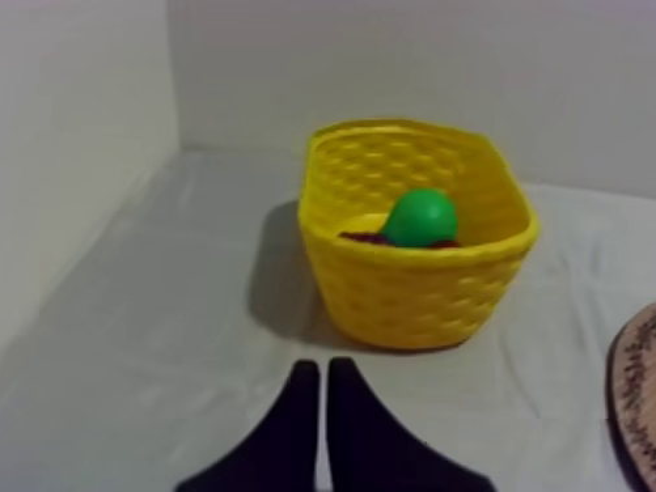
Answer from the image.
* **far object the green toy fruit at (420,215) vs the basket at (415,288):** The green toy fruit.
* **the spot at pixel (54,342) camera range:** 42.9 cm.
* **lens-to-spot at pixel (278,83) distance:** 71.4 cm.
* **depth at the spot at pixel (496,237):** 45.1 cm.
